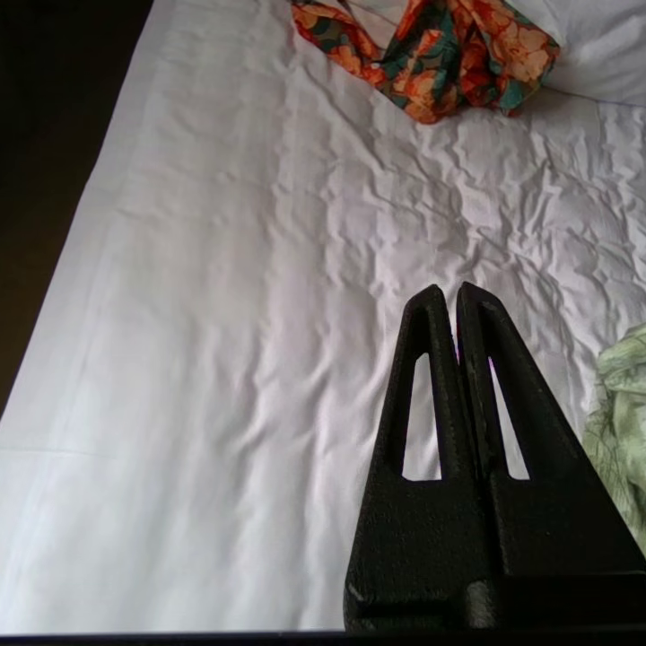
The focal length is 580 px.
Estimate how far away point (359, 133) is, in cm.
81.1
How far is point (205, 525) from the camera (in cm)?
53.2
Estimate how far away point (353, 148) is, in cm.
79.4
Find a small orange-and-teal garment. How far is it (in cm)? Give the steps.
Location: (468, 55)
Endpoints: (336, 61), (554, 61)
Size in pixels = 554 - 336 = 218 px
Physical size ≈ 32.0 cm
Distance = focal length × physical size / size in pixels = 580 × 32.0 / 218 = 85.1 cm
